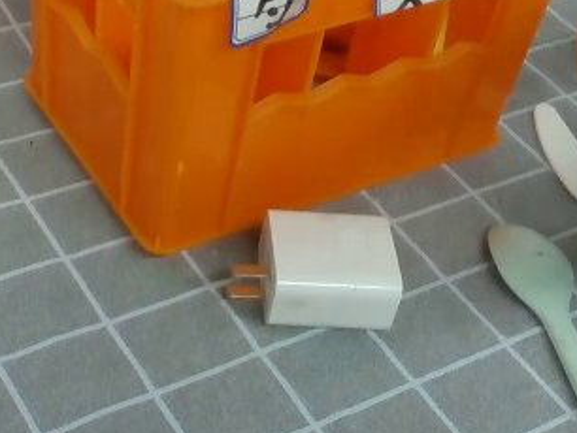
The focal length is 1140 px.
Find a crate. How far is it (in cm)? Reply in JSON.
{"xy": [217, 96], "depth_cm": 44.7}
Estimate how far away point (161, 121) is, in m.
0.452
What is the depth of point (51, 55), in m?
0.518
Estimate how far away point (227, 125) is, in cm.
46.2
